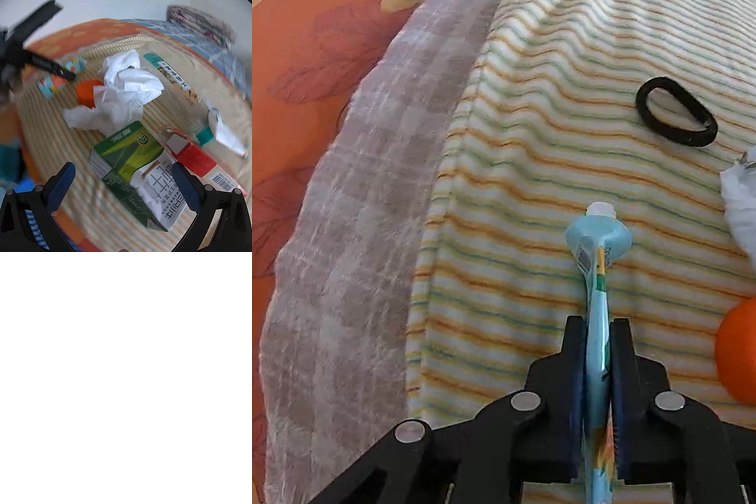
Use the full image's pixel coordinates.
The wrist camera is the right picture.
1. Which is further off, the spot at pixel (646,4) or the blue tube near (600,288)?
spot at pixel (646,4)
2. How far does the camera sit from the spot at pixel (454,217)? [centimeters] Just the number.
12.9
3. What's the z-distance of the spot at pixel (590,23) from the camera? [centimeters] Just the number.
16.6
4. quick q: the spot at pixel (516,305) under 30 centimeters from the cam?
Yep.
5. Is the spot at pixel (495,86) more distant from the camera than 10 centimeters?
Yep.
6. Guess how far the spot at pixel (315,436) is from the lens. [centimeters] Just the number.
11.4
